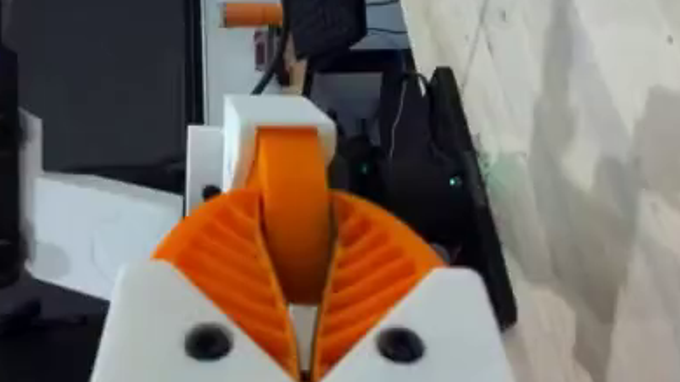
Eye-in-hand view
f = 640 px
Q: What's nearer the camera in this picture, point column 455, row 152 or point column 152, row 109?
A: point column 455, row 152
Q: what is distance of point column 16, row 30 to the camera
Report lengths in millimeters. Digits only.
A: 2784
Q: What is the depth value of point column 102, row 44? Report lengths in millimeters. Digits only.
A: 2844
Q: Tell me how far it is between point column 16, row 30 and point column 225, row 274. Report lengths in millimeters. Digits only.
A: 3118
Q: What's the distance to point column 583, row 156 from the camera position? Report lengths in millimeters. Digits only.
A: 328
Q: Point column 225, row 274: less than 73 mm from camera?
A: no
